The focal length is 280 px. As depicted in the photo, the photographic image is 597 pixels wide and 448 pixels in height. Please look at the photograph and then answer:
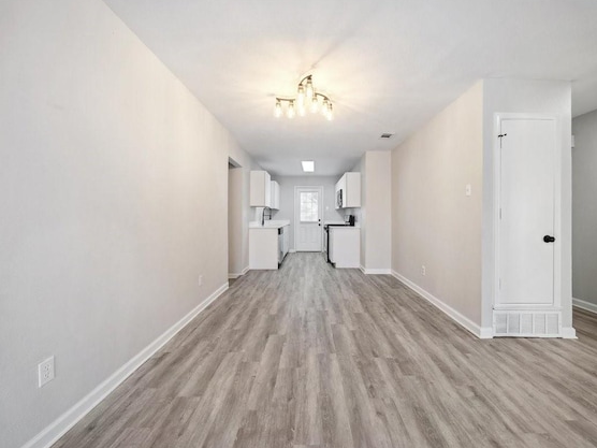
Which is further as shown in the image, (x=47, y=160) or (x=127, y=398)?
(x=127, y=398)

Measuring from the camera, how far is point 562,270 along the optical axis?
2.53 metres

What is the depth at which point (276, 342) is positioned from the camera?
2.48m

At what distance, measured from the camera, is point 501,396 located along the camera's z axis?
168 cm

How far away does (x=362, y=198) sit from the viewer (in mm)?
6009

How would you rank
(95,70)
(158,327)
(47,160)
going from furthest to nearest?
(158,327) → (95,70) → (47,160)

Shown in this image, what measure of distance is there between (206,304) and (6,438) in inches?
90.6

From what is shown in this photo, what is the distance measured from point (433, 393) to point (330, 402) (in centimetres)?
66

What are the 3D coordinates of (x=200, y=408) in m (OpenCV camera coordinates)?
(-0.56, 1.06, 1.63)

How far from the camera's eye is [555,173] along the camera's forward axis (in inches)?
99.5

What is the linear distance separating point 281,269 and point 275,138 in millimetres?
2850

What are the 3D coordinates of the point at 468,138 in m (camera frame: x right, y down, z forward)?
(1.75, -0.88, 2.79)

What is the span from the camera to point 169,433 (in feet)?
4.74

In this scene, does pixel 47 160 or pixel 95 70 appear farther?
pixel 95 70

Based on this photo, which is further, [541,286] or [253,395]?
[541,286]

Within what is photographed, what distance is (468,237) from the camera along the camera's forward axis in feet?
9.12

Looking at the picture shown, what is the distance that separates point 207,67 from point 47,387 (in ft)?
7.98

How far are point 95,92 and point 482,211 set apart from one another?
3.12 metres

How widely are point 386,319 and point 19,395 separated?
2795 millimetres

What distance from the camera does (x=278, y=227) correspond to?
6238 millimetres

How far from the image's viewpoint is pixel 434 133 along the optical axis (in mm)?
3602

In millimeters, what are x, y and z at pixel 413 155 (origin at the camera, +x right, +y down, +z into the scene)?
(1827, -1080, 4321)

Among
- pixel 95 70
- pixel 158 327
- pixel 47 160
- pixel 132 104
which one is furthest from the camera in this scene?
pixel 158 327
